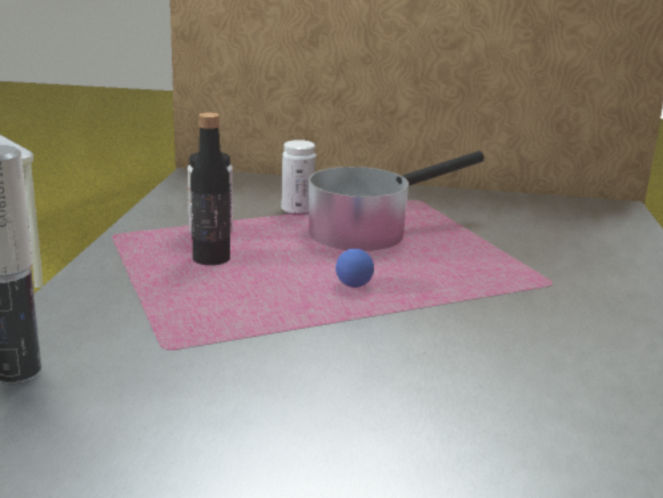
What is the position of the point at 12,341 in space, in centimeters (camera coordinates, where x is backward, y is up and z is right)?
(-84.2, -10.2, -35.3)

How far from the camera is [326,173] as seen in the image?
4.479ft

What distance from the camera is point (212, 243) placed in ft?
3.855

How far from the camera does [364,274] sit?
110.9 cm

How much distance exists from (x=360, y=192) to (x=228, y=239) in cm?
30.8

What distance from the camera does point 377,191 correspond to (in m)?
1.388

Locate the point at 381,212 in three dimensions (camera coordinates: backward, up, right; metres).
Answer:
(-1.248, 0.060, 0.081)

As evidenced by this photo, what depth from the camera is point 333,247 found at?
1.275 meters

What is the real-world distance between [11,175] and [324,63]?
2.949 ft

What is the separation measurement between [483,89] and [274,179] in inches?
18.28

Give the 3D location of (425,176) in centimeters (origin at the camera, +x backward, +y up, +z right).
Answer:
(-135.2, 12.8, 16.4)

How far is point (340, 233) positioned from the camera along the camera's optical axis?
1.260m

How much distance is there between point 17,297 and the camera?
82.7 cm

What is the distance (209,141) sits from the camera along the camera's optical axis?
1129 mm

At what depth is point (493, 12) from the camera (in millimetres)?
1485
